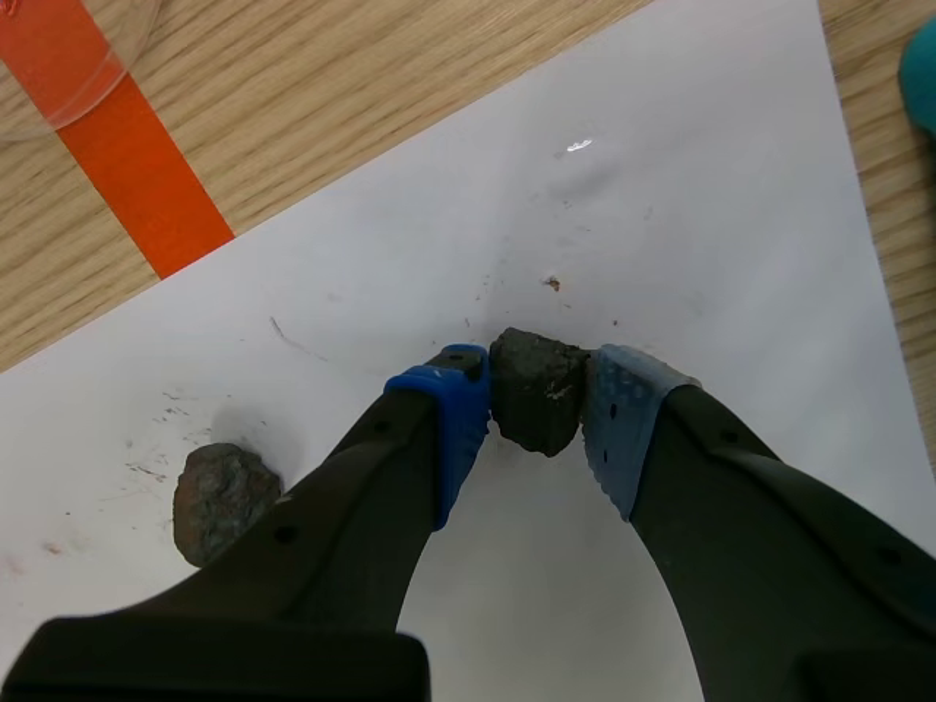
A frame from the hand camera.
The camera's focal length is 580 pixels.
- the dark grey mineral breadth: 22 mm
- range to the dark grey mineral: 125 mm
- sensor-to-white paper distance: 114 mm
